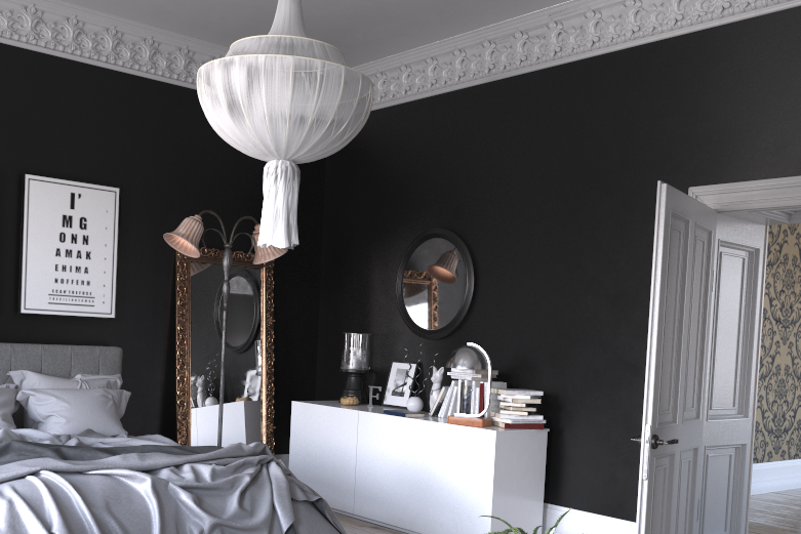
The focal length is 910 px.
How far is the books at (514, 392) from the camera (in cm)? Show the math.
Edges: (492, 391), (543, 394)
Actual size ≈ 36.7 cm
Size in the image = √((543 − 492)² + (394 − 391)²) = 51 px
Distance = focal length × actual size ÷ size in the image = 910 × 36.7 ÷ 51 = 654.8 cm
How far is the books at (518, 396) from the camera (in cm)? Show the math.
Edges: (499, 398), (542, 396)
Actual size ≈ 30.9 cm
Size in the image = √((542 − 499)² + (398 − 396)²) = 43 px
Distance = focal length × actual size ÷ size in the image = 910 × 30.9 ÷ 43 = 653.9 cm
